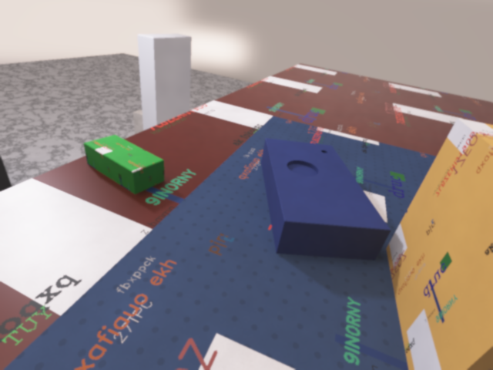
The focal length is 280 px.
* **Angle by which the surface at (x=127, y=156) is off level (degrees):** 0
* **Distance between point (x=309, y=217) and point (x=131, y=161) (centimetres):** 18.9
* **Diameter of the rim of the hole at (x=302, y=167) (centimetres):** 3.5
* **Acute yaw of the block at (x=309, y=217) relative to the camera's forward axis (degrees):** 7
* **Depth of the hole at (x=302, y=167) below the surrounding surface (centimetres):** 0.5
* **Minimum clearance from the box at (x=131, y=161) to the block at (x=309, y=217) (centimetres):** 11.7
